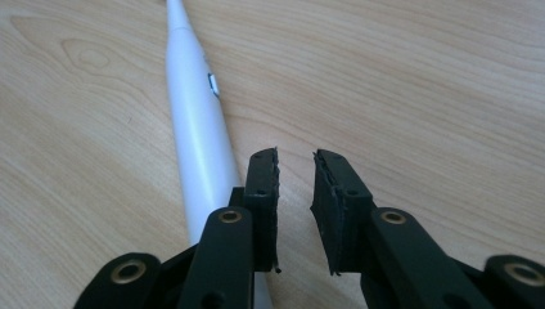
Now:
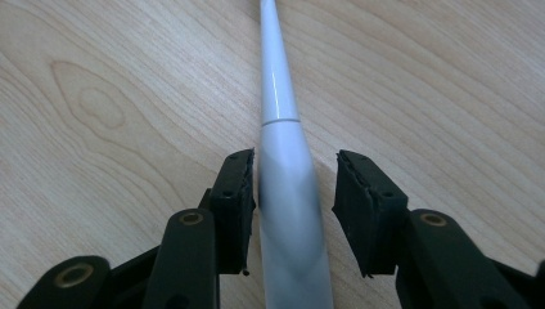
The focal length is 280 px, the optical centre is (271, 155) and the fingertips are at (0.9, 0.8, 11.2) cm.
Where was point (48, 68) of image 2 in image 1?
[59, 44]
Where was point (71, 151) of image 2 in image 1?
[71, 85]
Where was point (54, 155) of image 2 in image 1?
[59, 89]
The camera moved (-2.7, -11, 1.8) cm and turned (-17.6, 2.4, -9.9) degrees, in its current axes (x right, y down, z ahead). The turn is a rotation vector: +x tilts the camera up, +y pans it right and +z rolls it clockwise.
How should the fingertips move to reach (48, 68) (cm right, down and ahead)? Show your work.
Match in image 1: (59, 44)
Lens distortion: small
Corrected for the turn = (59, 44) rotated by (17.6, -2.4, 9.9) degrees = (24, -131)
Shift in y = -131 - 68 = -199 px
Pixels from centre = -131 - 155 = -286 px
Depth = (focal length * move down - pixels from centre * move ahead) / shift = (280 * (-11) - (-286) * 1.8) / (-199) = (-3080 - (-514.8)) / (-199) = -2565.2 / (-199) = 12.9 cm
Right of the camera = (x - centre x) * depth / focal length = (48 - 271) * 12.9 / 280 = -10.3 cm
Down from the camera = (y - centre y) * depth / focal length = (68 - 155) * 12.9 / 280 = -4.0 cm
From the fingertips = (right, down, depth) - fingertips = (-10.3, -4.0, 12.9) - (0.9, 0.8, 11.2) = (-11.2, -4.8, 1.7) cm
Between the fingers? no
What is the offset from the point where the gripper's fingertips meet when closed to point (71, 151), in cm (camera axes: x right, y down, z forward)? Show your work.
Match in image 1: (71, 85)
Lens distortion: small
Corrected for the turn = (71, 85) rotated by (17.6, -2.4, 9.9) degrees = (44, -66)
Shift in y = -66 - 151 = -217 px
Pixels from centre = -66 - 155 = -221 px
Depth = (focal length * move down - pixels from centre * move ahead) / shift = (280 * (-11) - (-221) * 1.8) / (-217) = (-3080 - (-397.8)) / (-217) = -2682.2 / (-217) = 12.4 cm
Right of the camera = (x - centre x) * depth / focal length = (71 - 271) * 12.4 / 280 = -8.9 cm
Down from the camera = (y - centre y) * depth / focal length = (151 - 155) * 12.4 / 280 = -0.2 cm
From the fingertips = (right, down, depth) - fingertips = (-8.9, -0.2, 12.4) - (0.9, 0.8, 11.2) = (-9.8, -1.0, 1.2) cm
Between the fingers? no
